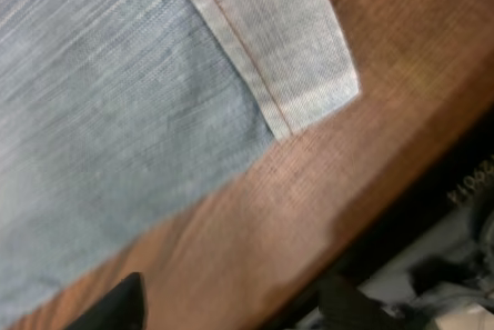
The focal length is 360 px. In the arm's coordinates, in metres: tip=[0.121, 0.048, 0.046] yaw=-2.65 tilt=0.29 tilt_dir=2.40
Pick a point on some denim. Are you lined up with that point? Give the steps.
Denim: at (81, 109)
Spot straight below the gripper: (227, 149)
Gap right in the image ≈ -0.050 m
Gap up in the image ≈ 0.020 m
Image right, in the arm's axes = (cos(yaw), sin(yaw)) = (cos(-2.65), sin(-2.65)) = (-0.882, -0.472)
Image up, in the arm's axes = (-sin(yaw), cos(yaw)) = (0.472, -0.882)
Move = gap right · image right + gap up · image up = -0.050 · (-0.882, -0.472) + 0.020 · (0.472, -0.882) = (0.054, 0.006) m
Target = tip + move = (0.121, 0.048) + (0.054, 0.006) = (0.175, 0.054) m
Distance to move = √(0.054² + 0.006²) = 0.054 m
Lined up (within 0.02 m)? 0.054 ≥ 0.02, so no
